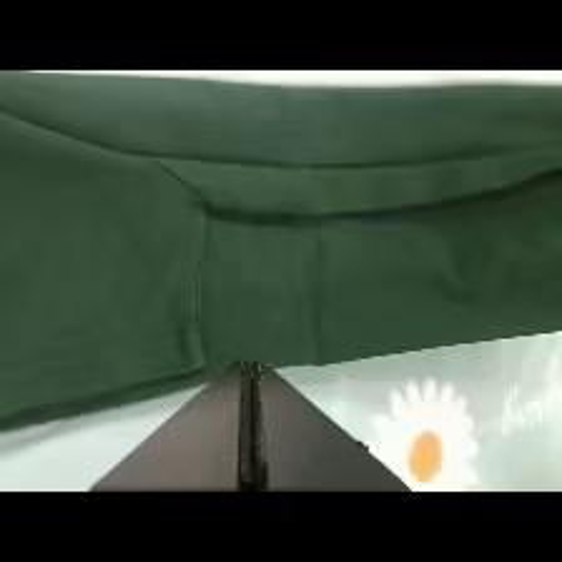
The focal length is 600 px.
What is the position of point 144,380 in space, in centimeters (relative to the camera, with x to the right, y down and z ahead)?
(-6.2, 4.7, 32.0)

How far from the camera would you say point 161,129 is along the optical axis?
34.0 centimetres

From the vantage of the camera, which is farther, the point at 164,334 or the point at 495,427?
the point at 495,427

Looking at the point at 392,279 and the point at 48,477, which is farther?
the point at 392,279

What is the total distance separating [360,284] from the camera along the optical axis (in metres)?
0.406

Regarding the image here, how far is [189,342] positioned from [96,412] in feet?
0.203

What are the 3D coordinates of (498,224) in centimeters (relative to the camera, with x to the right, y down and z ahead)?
(19.5, -5.5, 49.7)

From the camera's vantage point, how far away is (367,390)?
0.415 metres

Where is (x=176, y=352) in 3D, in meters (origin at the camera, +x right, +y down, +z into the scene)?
(-0.047, 0.034, 0.332)

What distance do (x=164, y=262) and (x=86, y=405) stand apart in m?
0.086

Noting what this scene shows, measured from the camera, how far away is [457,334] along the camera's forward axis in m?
0.465

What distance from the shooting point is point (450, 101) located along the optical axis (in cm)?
47.8

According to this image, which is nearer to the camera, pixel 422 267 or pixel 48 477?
pixel 48 477

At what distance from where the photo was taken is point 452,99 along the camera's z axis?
480mm

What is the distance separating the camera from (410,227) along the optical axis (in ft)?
1.454

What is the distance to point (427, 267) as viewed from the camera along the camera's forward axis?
1.454 feet

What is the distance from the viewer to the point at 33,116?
30.1 cm

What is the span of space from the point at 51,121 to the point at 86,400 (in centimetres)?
14.3

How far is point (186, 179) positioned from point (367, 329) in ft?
0.529

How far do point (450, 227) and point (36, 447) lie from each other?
335 millimetres

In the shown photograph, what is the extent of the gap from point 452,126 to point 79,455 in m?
0.366
